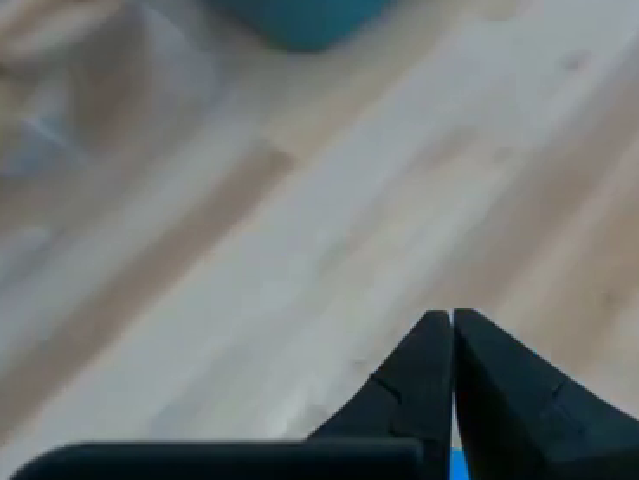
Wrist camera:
The surface at (638, 170) is at a depth of 263 mm.
The surface at (473, 71) is at a depth of 312 mm.
The surface at (544, 416) is at a depth of 61 mm.
The surface at (78, 155) is at a depth of 337 mm.
The surface at (492, 312) is at a depth of 246 mm.
The surface at (499, 441) is at a depth of 69 mm.
The estimated depth of the surface at (85, 324) from the camera is 286 mm.
